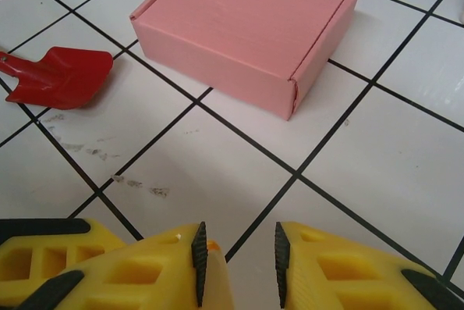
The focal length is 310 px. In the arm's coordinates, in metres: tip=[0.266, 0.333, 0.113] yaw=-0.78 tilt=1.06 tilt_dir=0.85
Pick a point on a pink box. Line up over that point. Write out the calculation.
Pink box: pixel (253, 32)
Spot straight below the gripper: (258, 284)
Error right in the picture ≈ 0.007 m
Error up in the picture ≈ 0.160 m
Picture right, in the arm's axes = (cos(yaw), sin(yaw)) = (cos(-0.78), sin(-0.78)) = (0.711, -0.703)
Picture up, in the arm's axes = (-sin(yaw), cos(yaw)) = (0.703, 0.711)
Move = error right · picture right + error up · picture up = 0.007 · (0.711, -0.703) + 0.160 · (0.703, 0.711) = (0.117, 0.109) m
Goal = tip + move = (0.266, 0.333) + (0.117, 0.109) = (0.383, 0.442) m
Distance to move = √(0.117² + 0.109²) = 0.160 m
Already lined up (within 0.02 m)? 0.160 ≥ 0.02, so no
